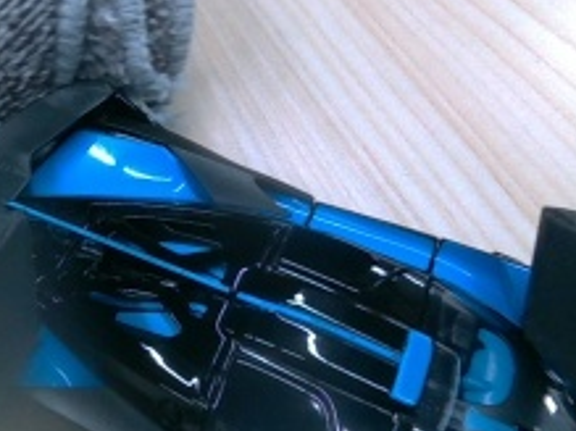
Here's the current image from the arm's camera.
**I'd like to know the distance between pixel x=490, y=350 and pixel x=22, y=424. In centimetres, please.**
Best guess: 7.5 cm.

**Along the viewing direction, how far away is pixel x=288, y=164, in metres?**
Depth: 0.146 m.

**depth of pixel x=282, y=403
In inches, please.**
Around 3.3 in.

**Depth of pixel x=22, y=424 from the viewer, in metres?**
Around 0.087 m.

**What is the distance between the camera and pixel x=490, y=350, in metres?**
The camera is 0.094 m from pixel x=490, y=350.

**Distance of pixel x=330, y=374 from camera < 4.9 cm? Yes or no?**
No

